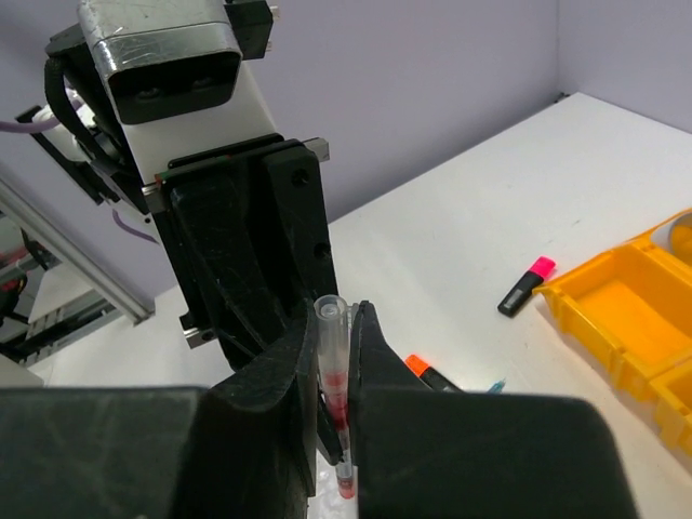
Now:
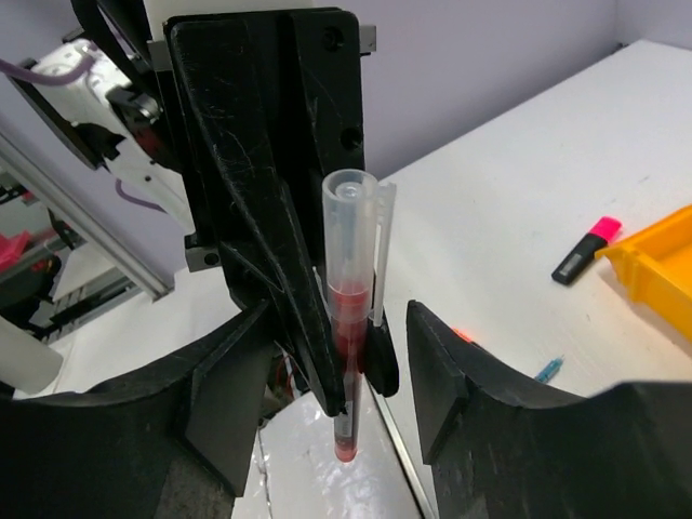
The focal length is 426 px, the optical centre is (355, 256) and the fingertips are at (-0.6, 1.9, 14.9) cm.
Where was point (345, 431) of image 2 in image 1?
[346, 473]
